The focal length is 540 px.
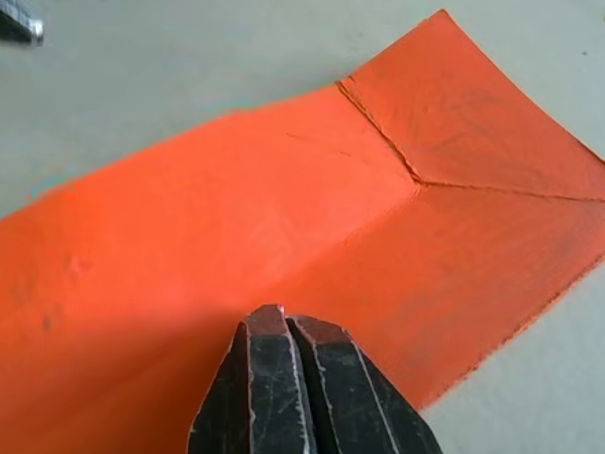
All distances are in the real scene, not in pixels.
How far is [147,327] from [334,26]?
0.397 feet

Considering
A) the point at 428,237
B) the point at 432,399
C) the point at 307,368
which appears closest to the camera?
the point at 307,368

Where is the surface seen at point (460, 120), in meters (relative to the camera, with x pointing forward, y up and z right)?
(0.146, 0.028, 0.041)

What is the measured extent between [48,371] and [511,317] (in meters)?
0.089

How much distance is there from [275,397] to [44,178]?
0.091 m

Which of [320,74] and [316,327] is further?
[320,74]

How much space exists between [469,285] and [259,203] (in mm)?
48

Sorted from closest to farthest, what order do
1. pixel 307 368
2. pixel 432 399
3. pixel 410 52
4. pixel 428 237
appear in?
pixel 307 368
pixel 432 399
pixel 428 237
pixel 410 52

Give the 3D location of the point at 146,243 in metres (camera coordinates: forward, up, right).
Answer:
(0.107, -0.003, -0.032)

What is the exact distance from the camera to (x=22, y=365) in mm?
88

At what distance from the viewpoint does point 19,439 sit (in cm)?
8.2

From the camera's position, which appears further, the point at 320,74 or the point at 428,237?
the point at 320,74

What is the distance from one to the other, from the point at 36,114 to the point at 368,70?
9.2 cm

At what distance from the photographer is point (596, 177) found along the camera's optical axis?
0.444 ft

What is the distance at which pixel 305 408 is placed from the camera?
0.212 feet

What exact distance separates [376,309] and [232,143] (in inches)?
2.06

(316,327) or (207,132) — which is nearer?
(316,327)

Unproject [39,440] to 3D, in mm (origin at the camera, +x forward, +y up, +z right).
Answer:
(83, -36, -44)

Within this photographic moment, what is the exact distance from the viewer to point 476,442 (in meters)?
0.097

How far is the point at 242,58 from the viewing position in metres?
0.164

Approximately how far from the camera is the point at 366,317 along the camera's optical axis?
0.107m

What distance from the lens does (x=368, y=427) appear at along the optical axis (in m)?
0.064

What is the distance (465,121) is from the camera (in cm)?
14.6
